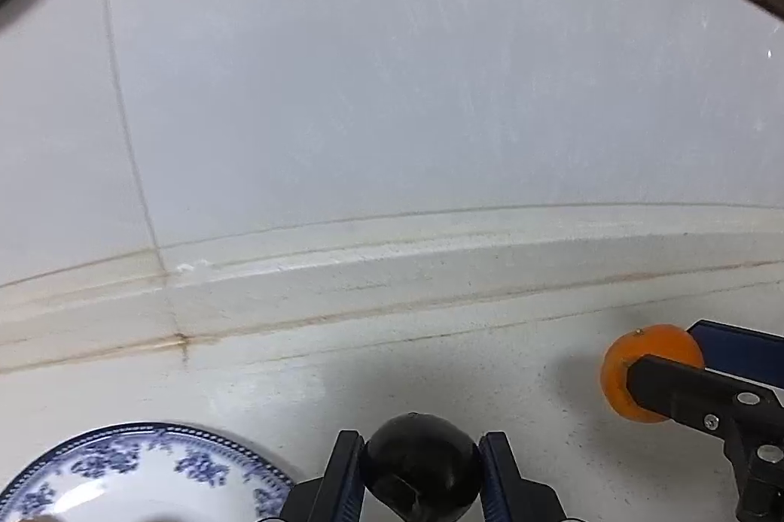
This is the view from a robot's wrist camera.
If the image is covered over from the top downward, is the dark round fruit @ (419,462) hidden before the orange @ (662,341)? no
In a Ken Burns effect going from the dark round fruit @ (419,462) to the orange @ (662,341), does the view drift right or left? right
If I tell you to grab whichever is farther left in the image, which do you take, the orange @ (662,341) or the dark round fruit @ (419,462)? the dark round fruit
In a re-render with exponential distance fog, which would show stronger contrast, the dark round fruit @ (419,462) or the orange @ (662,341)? the dark round fruit
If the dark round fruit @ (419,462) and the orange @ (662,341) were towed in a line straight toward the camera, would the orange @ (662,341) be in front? no
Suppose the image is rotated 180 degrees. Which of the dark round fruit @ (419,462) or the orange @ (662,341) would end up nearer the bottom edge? the orange
